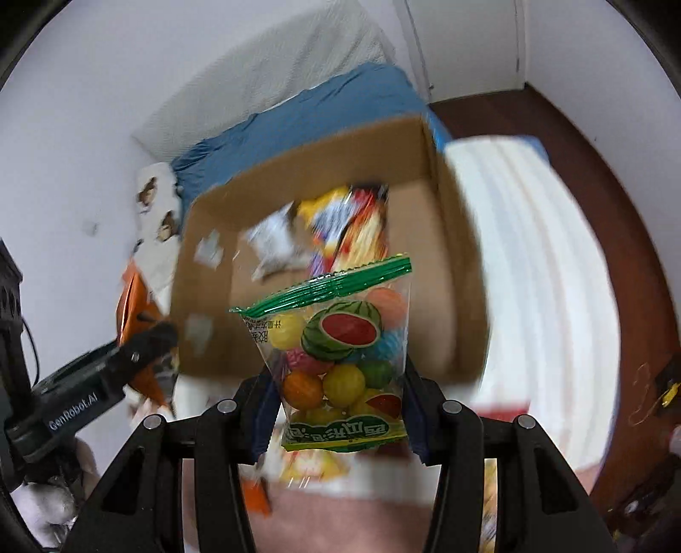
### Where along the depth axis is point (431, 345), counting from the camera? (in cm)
It's roughly 28.5 cm from the lens.

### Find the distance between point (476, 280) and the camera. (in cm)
It's about 19.0 cm away.

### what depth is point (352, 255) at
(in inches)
Approximately 12.2 in.

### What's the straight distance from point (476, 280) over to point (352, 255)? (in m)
That's roughly 0.155 m.

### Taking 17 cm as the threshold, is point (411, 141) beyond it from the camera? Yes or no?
yes

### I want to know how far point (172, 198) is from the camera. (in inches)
I'd say 48.7 in.

